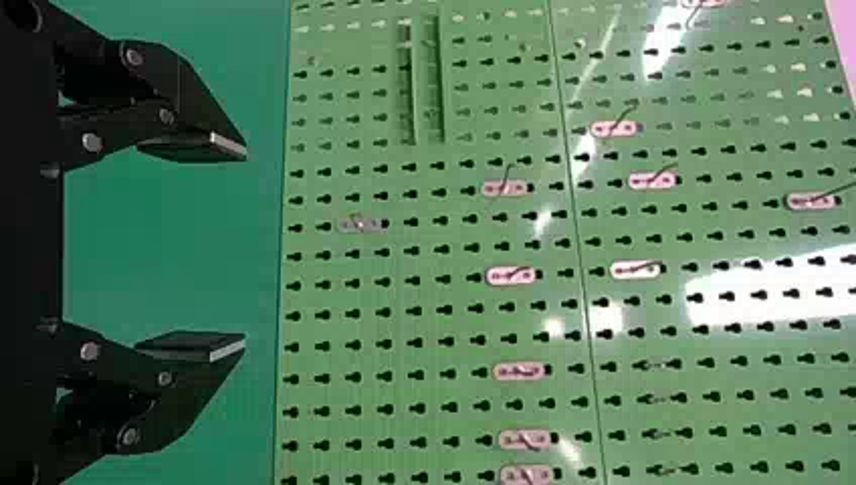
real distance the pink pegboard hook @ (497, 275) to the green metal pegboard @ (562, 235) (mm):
131
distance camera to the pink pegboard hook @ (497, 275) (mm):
734
